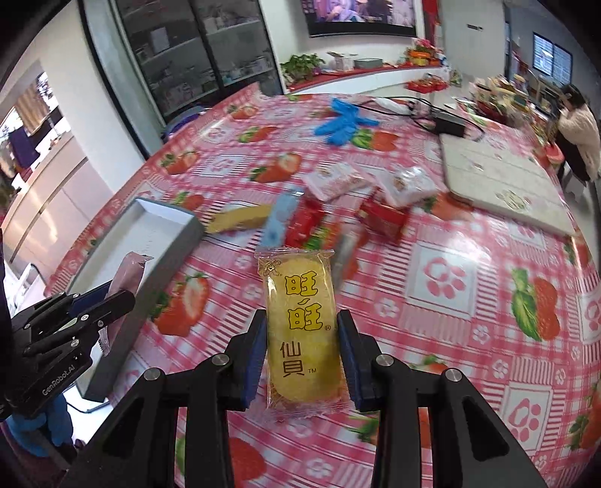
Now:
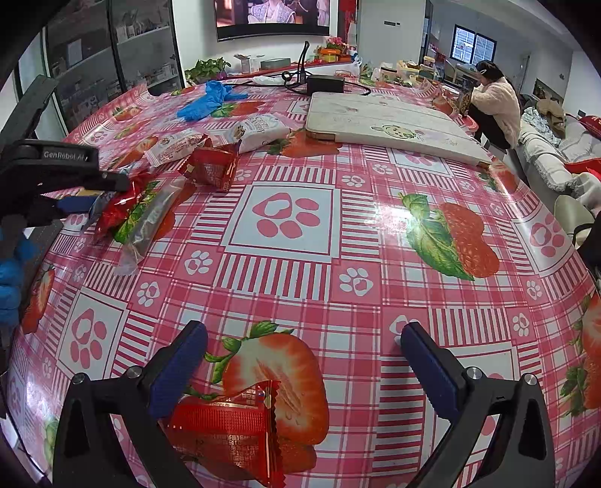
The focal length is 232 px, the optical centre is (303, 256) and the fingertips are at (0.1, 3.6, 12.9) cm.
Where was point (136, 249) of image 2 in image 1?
[332, 288]
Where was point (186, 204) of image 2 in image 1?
[365, 250]
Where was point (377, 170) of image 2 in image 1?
[499, 241]
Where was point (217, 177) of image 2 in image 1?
[393, 233]
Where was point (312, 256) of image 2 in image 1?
[460, 314]
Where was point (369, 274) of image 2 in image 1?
[488, 330]
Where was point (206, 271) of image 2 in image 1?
[393, 315]
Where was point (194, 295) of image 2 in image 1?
[385, 332]
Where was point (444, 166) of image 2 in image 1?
[541, 239]
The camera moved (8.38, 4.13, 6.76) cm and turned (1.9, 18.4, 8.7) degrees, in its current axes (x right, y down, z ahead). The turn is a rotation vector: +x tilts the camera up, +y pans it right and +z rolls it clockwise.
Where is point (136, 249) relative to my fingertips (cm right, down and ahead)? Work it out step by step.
In image 1: (332, 288)
Lens distortion: too large to triangulate
Estimated depth: about 13.1 cm
Right of the camera: about -11.6 cm
Down from the camera: about -0.5 cm
From the fingertips = (right, down, depth) - fingertips = (-11.6, -0.5, 13.1) - (0.1, 3.6, 12.9) = (-11.7, -4.1, 0.2) cm
Between the fingers? no
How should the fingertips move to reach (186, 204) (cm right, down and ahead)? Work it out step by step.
In image 1: (365, 250)
Lens distortion: too large to triangulate
Estimated depth: about 17.2 cm
Right of the camera: about -9.6 cm
Down from the camera: about -4.4 cm
From the fingertips = (right, down, depth) - fingertips = (-9.6, -4.4, 17.2) - (0.1, 3.6, 12.9) = (-9.7, -8.0, 4.3) cm
Between the fingers? no
